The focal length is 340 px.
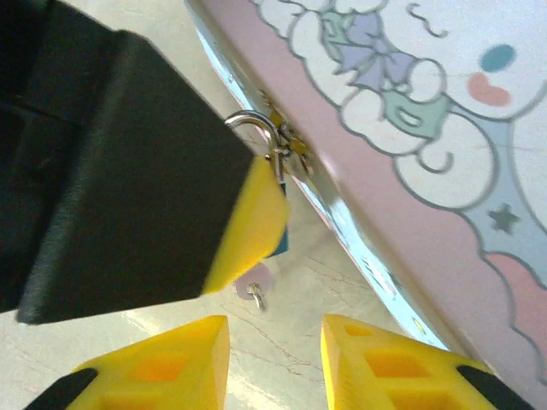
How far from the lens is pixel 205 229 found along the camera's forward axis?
7.5 centimetres

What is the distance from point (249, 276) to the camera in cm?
16.2

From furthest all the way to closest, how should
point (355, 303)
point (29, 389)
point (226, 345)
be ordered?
point (29, 389)
point (355, 303)
point (226, 345)

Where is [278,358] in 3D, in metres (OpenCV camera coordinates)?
(0.004, 0.071, 0.155)

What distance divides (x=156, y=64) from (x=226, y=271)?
0.047 metres

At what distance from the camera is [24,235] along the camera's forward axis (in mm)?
63

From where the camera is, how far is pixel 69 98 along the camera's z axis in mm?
61

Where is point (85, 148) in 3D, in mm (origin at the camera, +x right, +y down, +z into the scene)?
(-34, -11, 61)

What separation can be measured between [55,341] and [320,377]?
13.9cm

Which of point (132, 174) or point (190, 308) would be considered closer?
point (132, 174)

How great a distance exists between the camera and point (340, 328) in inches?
3.16

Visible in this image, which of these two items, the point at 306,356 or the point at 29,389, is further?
the point at 29,389

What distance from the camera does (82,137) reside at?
62 millimetres

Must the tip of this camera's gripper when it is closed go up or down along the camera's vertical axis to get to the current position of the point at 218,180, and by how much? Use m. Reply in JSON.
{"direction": "up", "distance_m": 0.041}

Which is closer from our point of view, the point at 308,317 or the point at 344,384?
the point at 344,384

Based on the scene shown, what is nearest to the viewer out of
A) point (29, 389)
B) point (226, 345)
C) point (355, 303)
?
point (226, 345)

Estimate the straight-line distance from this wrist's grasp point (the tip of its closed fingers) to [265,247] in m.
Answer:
0.024

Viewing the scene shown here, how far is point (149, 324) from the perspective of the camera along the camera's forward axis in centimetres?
16.9

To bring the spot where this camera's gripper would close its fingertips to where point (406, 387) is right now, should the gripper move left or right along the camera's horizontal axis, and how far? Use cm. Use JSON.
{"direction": "right", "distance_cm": 2.2}

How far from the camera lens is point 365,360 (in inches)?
2.62

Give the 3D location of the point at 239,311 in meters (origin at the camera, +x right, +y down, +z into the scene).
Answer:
(-0.014, 0.051, 0.161)

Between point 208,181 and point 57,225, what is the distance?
0.030 m

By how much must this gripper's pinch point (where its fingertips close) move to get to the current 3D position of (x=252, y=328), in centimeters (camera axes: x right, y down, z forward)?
(-1.0, 2.3, 6.6)

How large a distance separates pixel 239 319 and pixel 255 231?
9.0 centimetres

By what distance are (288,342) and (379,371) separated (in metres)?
0.090

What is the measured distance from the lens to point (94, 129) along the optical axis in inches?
2.39

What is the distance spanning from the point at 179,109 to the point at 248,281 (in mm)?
110
